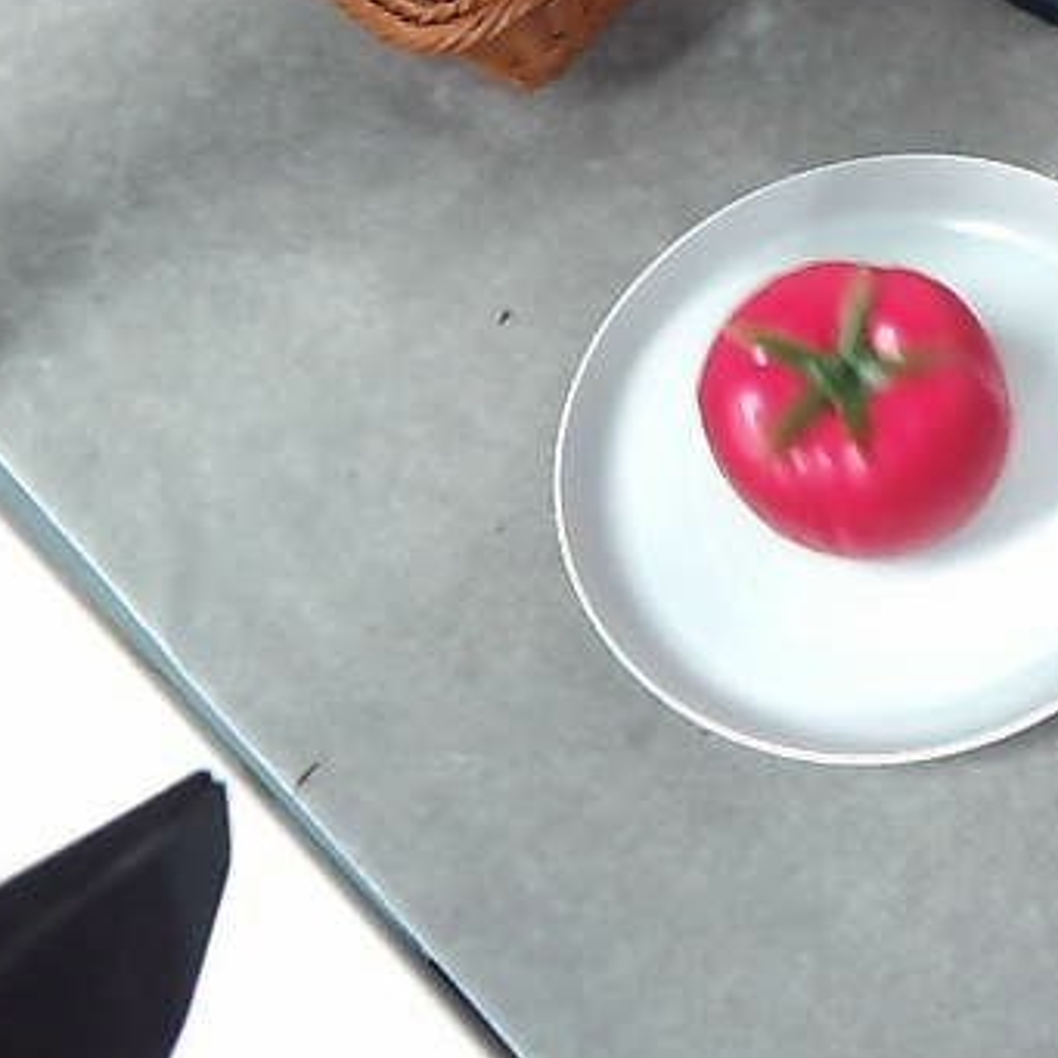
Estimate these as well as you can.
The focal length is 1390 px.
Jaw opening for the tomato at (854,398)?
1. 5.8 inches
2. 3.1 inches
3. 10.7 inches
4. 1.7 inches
2.
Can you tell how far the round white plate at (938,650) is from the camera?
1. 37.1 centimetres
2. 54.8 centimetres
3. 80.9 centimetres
1.
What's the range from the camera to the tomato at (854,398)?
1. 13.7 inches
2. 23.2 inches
1.
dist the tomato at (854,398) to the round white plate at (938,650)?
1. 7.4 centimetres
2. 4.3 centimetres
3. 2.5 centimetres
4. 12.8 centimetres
1.
